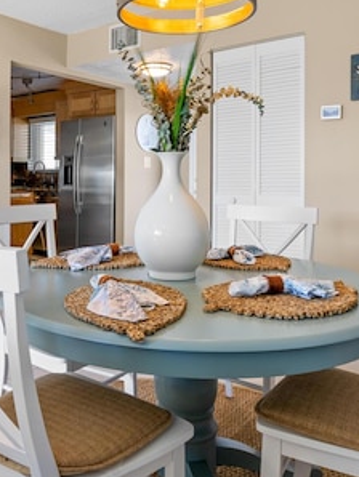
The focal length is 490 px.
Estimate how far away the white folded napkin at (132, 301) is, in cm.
120.9
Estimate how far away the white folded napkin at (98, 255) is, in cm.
182.0
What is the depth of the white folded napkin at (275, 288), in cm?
132.2
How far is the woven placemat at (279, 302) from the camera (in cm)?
123.1
